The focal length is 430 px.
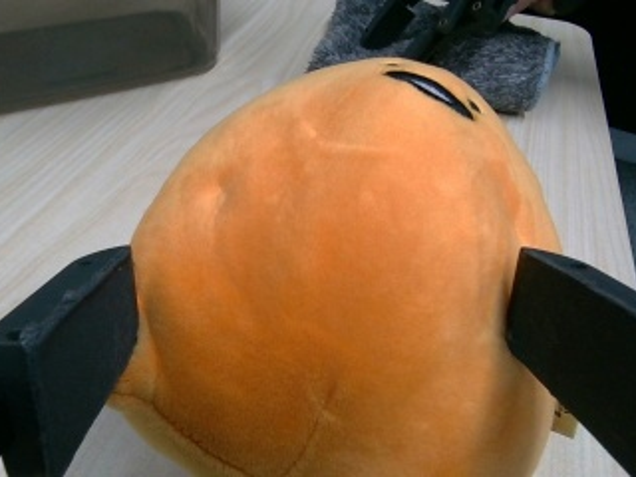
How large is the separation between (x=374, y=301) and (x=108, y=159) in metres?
0.215

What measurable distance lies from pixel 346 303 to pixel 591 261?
188mm

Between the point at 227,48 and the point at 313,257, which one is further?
the point at 227,48

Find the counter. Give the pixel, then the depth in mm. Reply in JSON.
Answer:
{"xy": [12, 199], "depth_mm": 216}

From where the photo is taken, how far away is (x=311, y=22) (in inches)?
14.88

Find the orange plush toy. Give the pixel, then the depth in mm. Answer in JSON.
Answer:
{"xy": [330, 279], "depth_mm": 86}

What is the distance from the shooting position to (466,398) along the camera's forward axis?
0.294 feet

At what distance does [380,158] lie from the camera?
89mm

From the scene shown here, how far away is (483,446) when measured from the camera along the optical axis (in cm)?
9.1

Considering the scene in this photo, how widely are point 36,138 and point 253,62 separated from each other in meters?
0.162

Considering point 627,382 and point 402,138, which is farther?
point 402,138

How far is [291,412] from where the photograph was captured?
0.288 feet

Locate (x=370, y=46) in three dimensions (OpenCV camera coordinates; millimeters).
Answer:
(38, -141, 320)

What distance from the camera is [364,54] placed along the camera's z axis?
1.052 feet

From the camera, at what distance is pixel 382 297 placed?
0.280 ft

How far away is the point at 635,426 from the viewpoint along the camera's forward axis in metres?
0.067

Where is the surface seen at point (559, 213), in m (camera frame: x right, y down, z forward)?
(0.130, -0.013, 0.244)

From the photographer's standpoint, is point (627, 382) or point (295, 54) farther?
point (295, 54)

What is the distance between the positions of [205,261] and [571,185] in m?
0.241
